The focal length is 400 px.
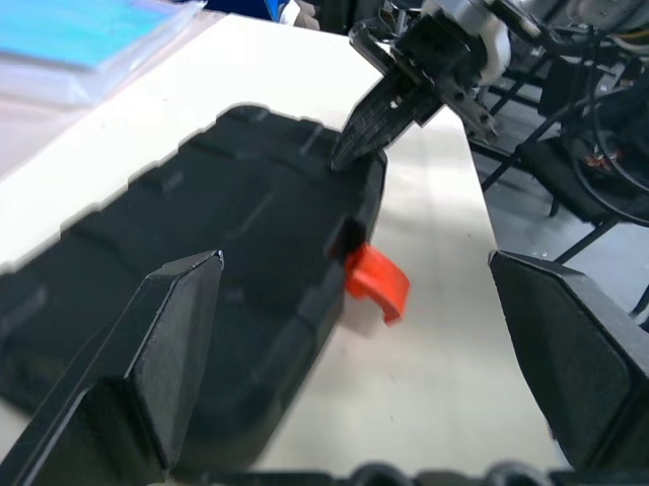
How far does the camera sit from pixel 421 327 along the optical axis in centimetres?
24.9

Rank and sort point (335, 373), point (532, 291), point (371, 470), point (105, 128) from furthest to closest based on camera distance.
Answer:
point (105, 128), point (335, 373), point (532, 291), point (371, 470)

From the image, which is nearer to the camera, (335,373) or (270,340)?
(270,340)

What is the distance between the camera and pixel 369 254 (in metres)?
0.224

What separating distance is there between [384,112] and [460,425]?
188 mm

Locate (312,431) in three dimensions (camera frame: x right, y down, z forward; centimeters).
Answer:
(-0.5, 9.2, 19.2)

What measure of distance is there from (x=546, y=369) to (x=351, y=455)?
13.7 cm

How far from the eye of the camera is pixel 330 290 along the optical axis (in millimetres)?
209

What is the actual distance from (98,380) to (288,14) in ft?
3.079

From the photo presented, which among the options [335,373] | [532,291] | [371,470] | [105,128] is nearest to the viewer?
[371,470]

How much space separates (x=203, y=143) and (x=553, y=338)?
0.861 feet

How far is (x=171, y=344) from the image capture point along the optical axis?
0.070 meters

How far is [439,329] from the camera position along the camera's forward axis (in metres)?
0.250

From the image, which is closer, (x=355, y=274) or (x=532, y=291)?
(x=532, y=291)

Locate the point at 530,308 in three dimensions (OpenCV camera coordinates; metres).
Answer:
(0.044, 0.014, 0.084)

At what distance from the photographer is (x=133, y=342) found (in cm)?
6.3

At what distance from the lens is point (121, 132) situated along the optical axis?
1.178ft

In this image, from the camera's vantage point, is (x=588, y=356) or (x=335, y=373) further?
(x=335, y=373)

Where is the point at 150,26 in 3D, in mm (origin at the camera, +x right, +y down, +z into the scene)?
(-234, -295, 533)

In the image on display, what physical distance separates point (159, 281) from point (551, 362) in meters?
0.077

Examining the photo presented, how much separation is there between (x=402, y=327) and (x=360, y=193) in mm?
88

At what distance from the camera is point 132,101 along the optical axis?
1.322ft

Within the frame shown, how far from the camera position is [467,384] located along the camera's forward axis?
226mm
